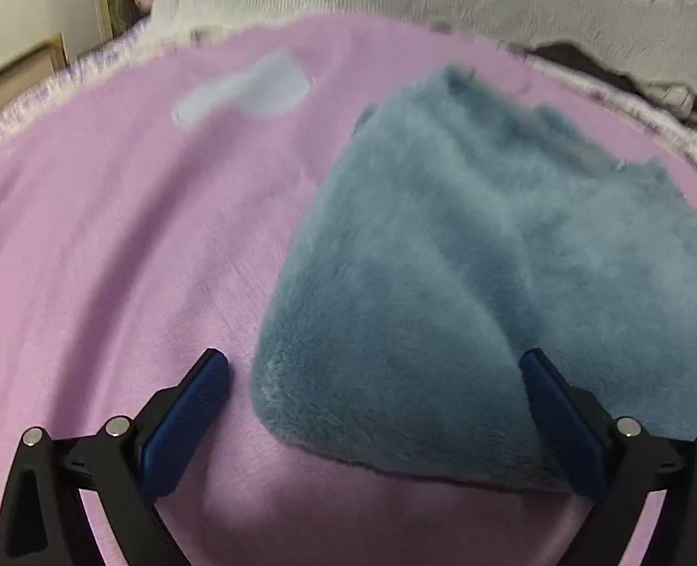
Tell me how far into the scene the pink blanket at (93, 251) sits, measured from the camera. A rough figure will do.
The depth is 6 in.
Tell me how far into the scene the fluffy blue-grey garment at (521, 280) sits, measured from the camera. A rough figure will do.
The depth is 5 in.
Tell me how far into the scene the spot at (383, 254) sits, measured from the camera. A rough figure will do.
The depth is 4 in.
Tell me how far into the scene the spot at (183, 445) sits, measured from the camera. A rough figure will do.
The depth is 3 in.
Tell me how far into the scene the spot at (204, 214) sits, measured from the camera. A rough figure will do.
The depth is 7 in.
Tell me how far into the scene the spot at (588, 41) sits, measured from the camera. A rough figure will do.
The depth is 14 in.
